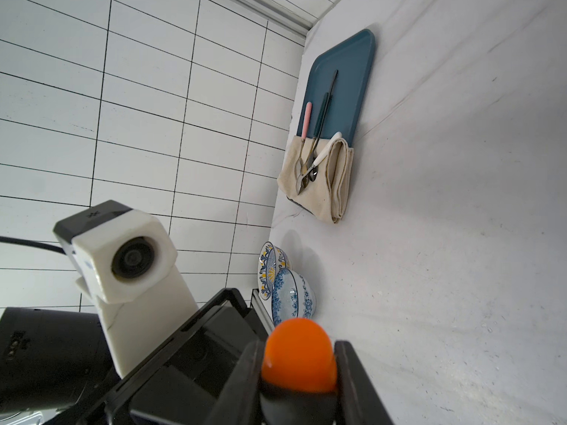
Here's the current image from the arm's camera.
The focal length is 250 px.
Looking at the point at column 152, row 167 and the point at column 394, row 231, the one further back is the point at column 152, row 167.
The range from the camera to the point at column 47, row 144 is 0.571m.
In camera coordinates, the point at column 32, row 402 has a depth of 0.144m.
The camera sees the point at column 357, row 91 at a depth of 0.448m.
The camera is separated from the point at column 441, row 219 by 0.267m.
